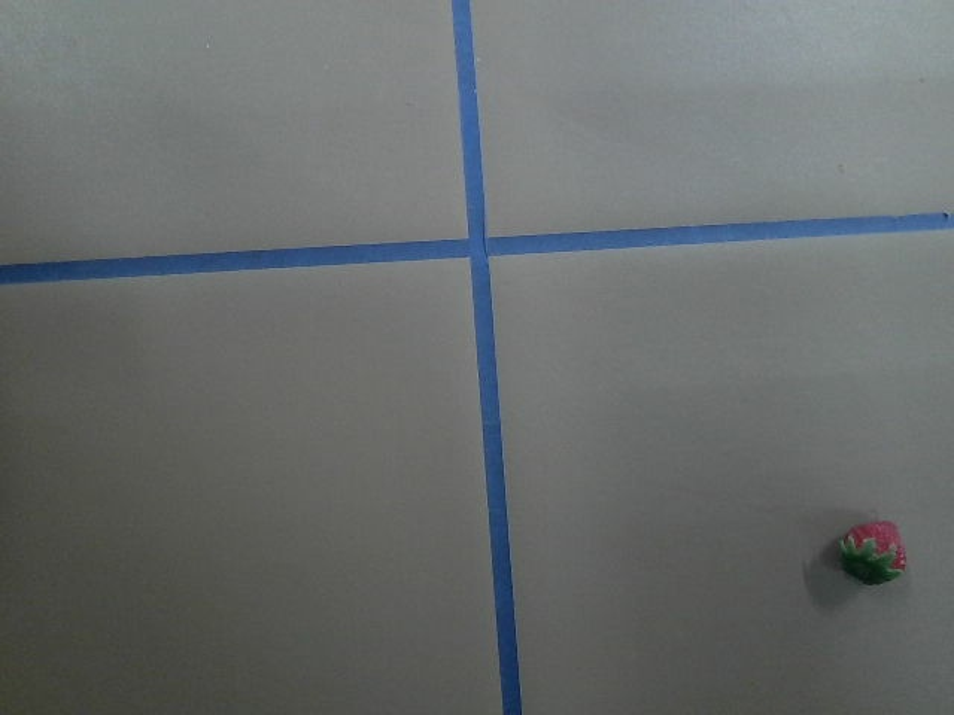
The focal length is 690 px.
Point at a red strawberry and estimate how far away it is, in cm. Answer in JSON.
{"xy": [872, 550], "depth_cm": 35.0}
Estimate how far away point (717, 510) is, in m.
0.372
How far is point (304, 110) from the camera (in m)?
0.363
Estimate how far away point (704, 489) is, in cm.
37.2
